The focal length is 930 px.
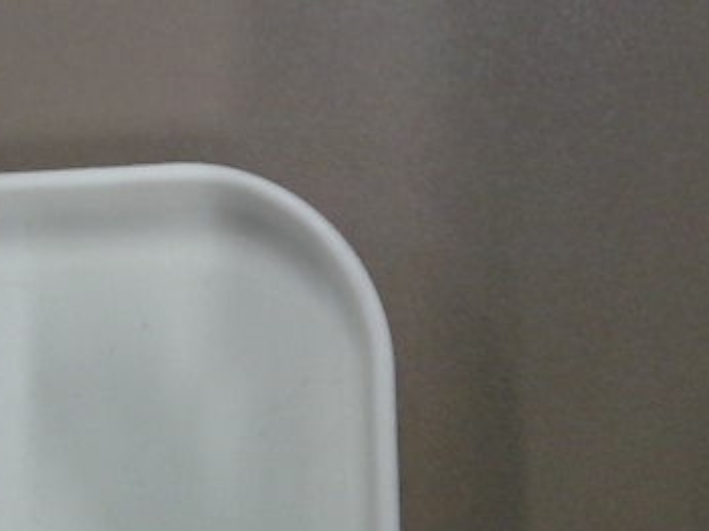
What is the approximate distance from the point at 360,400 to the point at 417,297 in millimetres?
20

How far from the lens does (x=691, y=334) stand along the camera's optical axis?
15.7 cm

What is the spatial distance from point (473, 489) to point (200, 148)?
0.252 ft

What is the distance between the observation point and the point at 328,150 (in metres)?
0.165

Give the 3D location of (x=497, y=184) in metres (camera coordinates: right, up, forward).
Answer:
(0.024, 0.014, 0.161)

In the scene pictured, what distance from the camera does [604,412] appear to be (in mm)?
159

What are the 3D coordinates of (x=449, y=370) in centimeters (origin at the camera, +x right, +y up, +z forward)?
(1.6, -1.8, 16.2)

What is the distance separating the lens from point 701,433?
0.515 feet

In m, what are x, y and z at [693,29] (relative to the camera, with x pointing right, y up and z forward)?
(0.056, 0.039, 0.158)

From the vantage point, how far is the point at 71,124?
0.561 ft

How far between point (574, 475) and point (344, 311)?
4.7cm

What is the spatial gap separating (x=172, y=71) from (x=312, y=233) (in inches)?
1.59

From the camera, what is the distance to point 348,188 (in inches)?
6.47

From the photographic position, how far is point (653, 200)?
0.158 m

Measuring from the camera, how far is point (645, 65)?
0.158 metres

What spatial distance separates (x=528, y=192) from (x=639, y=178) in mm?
18

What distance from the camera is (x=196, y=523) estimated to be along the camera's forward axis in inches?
6.46

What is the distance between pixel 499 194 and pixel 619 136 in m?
0.022
